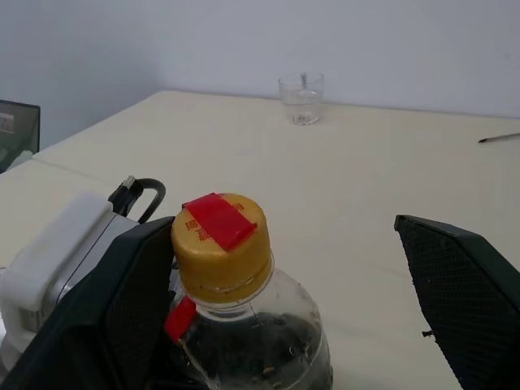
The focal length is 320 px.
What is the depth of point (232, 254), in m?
0.082
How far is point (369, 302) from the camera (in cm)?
28.8
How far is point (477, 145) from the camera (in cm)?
47.8
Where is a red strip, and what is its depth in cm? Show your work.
Pixel: (217, 220)
Opposite edges: (200, 197), (243, 241)
Apparent span = √((243 - 200)² + (241 - 197)²) = 62 px
True span ≈ 1.8 cm
Depth = focal length · true span / apparent span = 320 · 1.8 / 62 = 9.3 cm
